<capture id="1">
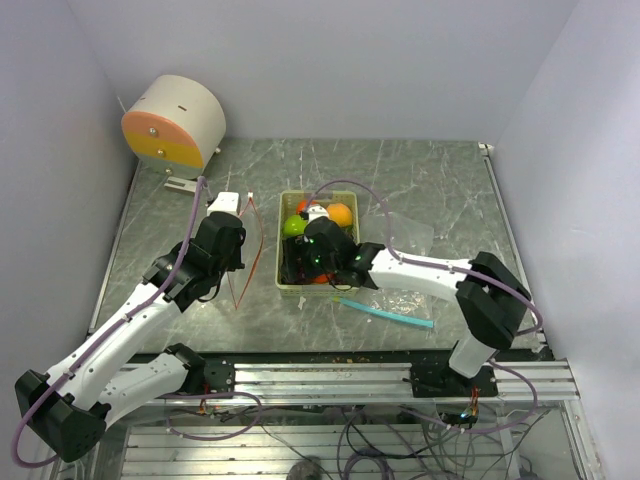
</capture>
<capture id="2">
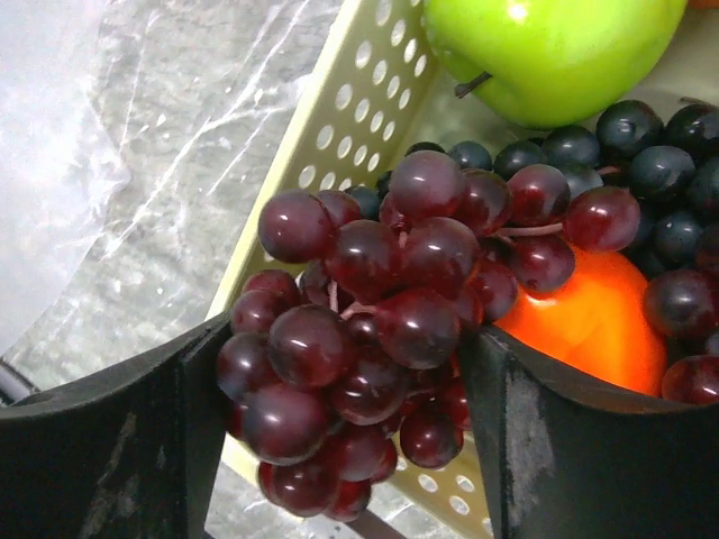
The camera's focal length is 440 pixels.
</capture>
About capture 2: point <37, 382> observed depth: 0.309 m.
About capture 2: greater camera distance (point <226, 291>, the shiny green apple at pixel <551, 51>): Point <226, 291>.
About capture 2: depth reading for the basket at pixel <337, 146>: 0.162 m.
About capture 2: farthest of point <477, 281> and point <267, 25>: Point <267, 25>.
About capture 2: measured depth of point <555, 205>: 0.129 m.
